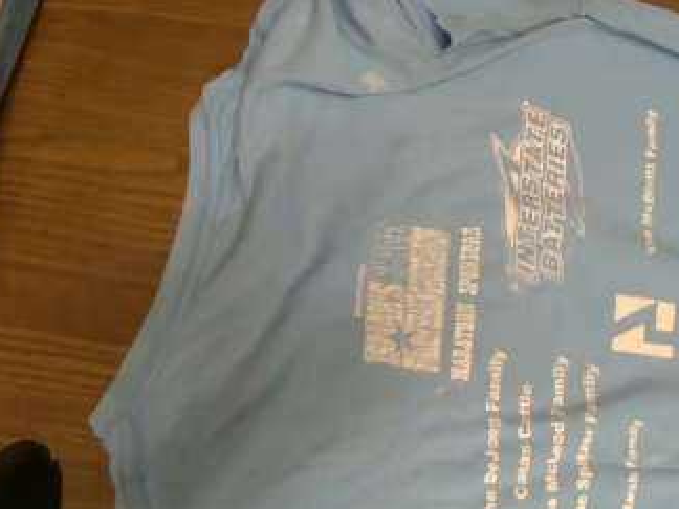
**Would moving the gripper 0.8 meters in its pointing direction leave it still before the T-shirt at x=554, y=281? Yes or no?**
No.

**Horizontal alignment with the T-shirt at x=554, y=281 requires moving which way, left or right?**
I'd say right.

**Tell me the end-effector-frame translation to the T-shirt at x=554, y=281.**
Move the gripper 0.110 meters to the right, 0.150 meters down and 0.321 meters forward.

